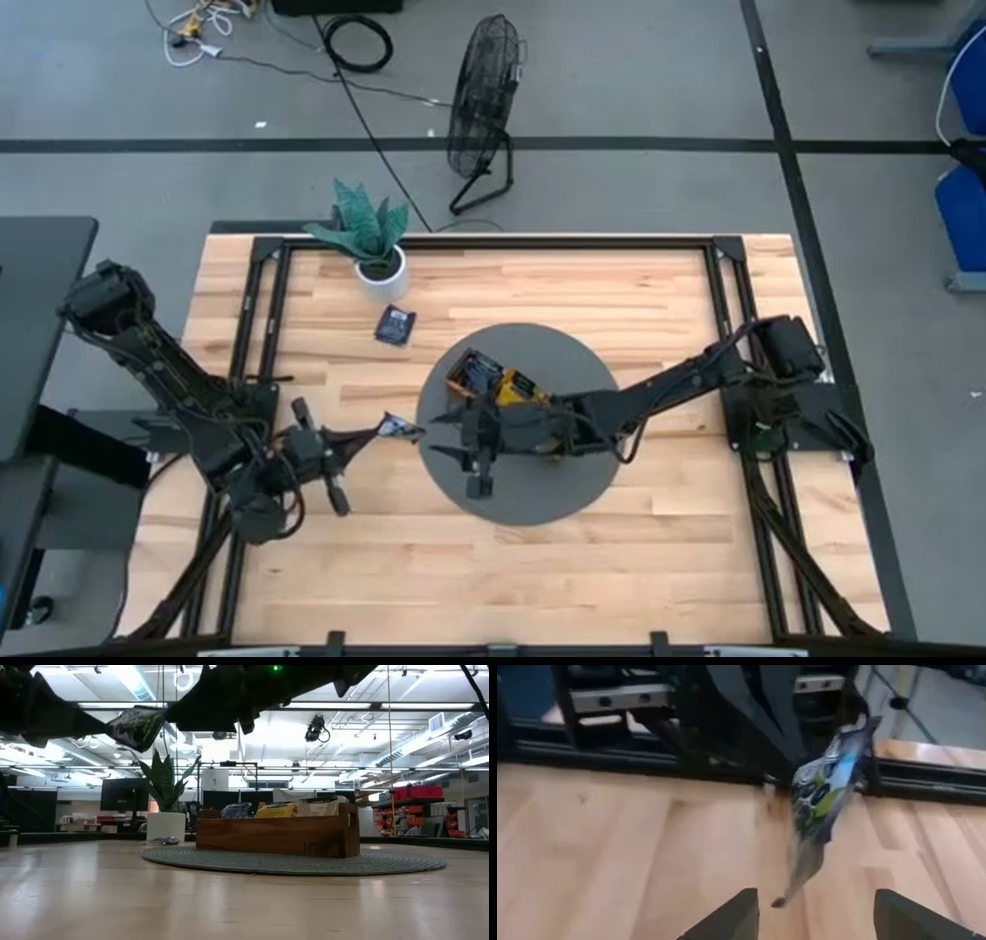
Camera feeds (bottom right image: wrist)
Q1. How far ahead of your fingertips is the sachet at 822,789, counting only the way the gripper faces?
A: 0.020 metres
B: 0.040 metres
C: 0.167 metres
D: 0.082 metres
A1. B

Q2. In the gripper's own frame, what is the left/right and up/down move toward the sachet at 822,789?
A: right: 0.003 metres, up: 0.026 metres
B: right: 0.003 metres, down: 0.026 metres
A2. A

